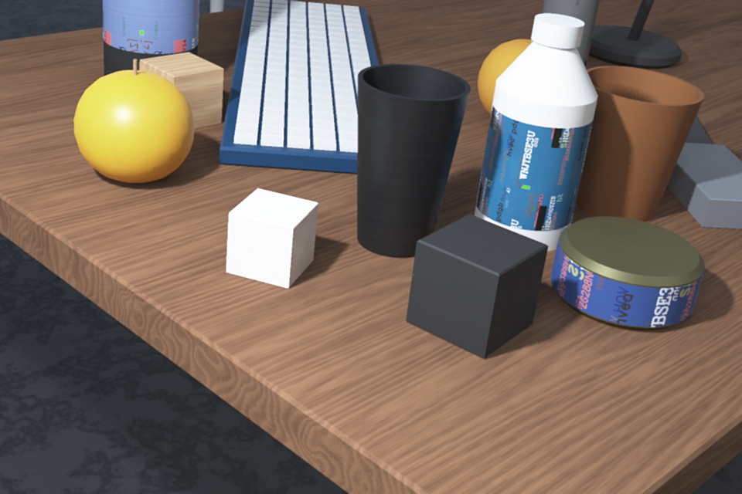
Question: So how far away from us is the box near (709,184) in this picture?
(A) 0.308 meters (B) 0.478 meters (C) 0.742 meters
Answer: (C) 0.742 meters

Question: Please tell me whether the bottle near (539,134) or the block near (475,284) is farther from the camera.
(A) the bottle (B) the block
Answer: (A) the bottle

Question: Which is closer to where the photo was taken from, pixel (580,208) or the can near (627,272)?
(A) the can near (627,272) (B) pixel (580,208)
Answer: (A) the can near (627,272)

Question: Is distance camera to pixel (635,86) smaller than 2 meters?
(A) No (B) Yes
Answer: (B) Yes

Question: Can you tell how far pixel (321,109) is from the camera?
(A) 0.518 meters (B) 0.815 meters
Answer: (B) 0.815 meters

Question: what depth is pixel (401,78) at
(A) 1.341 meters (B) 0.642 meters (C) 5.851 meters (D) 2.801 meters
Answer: (B) 0.642 meters

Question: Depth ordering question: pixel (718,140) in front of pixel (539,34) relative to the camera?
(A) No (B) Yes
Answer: (A) No

